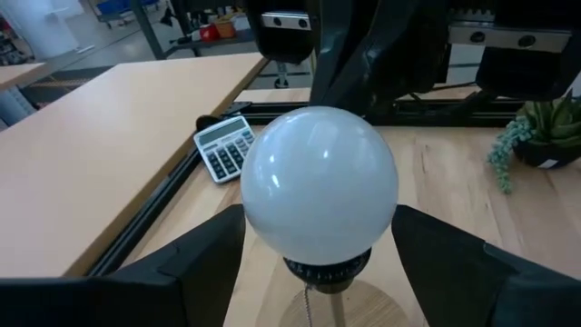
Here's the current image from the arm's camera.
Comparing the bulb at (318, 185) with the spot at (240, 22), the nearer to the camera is the bulb at (318, 185).
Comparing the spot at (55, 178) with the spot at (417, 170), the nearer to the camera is the spot at (417, 170).
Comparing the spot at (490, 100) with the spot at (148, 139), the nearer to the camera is the spot at (490, 100).
